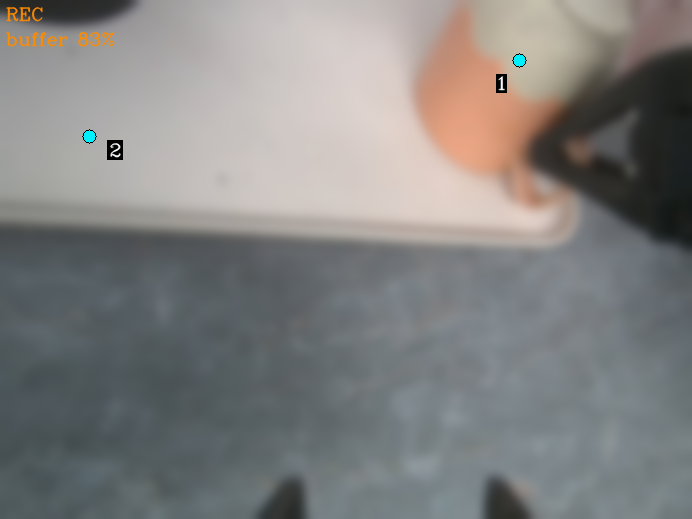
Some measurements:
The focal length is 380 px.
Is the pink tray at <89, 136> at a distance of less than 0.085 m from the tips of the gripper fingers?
No
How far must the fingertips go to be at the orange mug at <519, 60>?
0.185 m
